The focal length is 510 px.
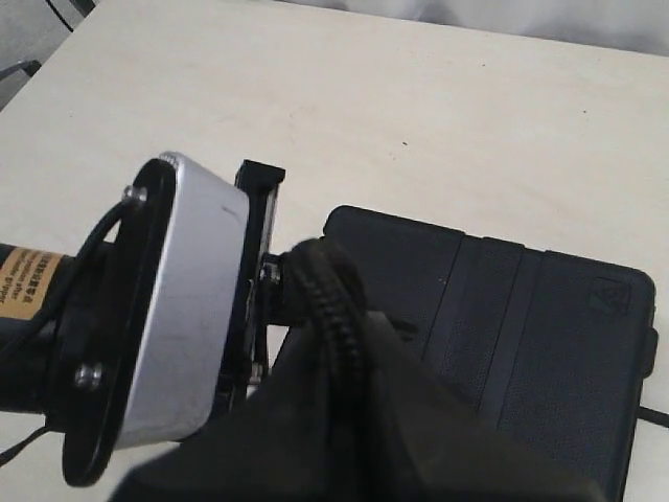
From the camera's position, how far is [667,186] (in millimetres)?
385

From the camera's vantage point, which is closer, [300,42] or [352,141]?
[352,141]

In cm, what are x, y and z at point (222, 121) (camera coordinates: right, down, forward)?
(-12.2, -12.0, 56.7)

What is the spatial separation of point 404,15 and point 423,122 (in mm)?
157

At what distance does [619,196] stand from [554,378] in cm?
17.6

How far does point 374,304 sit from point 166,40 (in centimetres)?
51.2

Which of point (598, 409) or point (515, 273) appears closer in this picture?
point (598, 409)

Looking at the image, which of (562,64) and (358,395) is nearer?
(358,395)

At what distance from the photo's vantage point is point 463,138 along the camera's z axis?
461mm

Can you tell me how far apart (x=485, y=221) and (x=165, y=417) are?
32.7cm

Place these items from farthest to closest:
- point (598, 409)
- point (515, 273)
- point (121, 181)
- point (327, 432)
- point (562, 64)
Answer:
point (121, 181), point (562, 64), point (515, 273), point (598, 409), point (327, 432)

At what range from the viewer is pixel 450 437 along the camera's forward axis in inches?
2.66

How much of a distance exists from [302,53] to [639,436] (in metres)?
0.475

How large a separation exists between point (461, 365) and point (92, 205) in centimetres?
43.6

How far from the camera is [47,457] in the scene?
0.425 meters

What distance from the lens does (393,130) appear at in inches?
19.31

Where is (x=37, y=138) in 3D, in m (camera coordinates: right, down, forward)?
(-0.372, -0.116, 0.654)

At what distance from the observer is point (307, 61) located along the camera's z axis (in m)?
0.575

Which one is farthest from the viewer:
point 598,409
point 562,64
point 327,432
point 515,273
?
point 562,64

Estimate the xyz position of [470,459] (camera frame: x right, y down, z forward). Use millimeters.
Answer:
(16, 27, 61)

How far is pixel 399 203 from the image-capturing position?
1.467ft

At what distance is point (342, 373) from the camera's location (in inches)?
3.59

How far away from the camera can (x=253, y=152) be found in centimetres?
53.1
